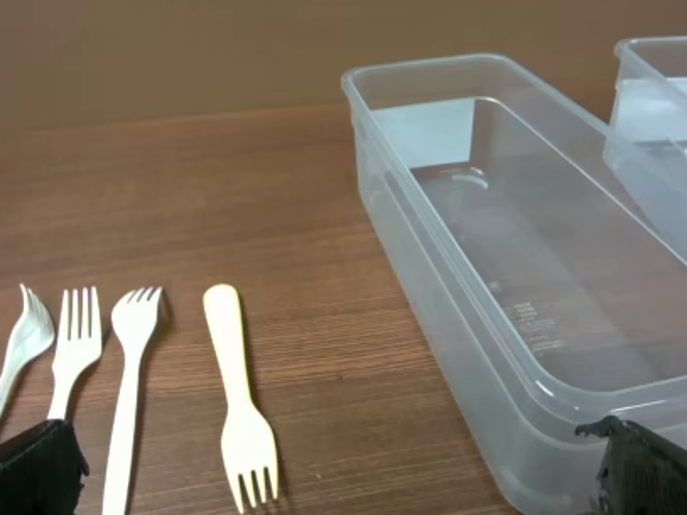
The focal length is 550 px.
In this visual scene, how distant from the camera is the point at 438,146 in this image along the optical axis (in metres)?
0.450

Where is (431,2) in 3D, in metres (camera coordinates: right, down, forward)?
(0.089, -0.258, 0.551)

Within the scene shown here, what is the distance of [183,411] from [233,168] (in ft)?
0.855

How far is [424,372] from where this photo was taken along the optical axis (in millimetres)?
305

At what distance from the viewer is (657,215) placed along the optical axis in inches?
11.20

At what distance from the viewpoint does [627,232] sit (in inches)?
12.41

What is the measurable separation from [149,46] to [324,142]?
201 mm

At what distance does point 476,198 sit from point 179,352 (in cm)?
25.5

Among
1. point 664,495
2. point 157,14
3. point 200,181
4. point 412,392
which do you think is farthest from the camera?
point 157,14

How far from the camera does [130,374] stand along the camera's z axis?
0.309 meters

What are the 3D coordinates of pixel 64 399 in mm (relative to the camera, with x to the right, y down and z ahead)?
(-152, 77, 297)

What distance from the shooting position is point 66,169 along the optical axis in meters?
0.505

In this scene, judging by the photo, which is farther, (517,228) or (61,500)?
(517,228)

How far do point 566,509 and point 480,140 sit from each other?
0.297 m

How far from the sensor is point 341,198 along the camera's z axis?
0.447 meters

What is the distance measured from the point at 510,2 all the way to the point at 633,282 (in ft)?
1.210

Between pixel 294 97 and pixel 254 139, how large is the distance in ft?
0.287

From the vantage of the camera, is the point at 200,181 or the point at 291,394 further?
the point at 200,181

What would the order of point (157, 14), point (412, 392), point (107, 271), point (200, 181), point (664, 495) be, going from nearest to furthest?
point (664, 495)
point (412, 392)
point (107, 271)
point (200, 181)
point (157, 14)

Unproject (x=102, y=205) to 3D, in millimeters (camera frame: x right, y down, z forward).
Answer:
(-201, -44, 455)

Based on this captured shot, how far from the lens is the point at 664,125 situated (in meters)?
0.389

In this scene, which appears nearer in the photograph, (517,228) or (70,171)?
(517,228)

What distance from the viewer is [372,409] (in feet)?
0.944
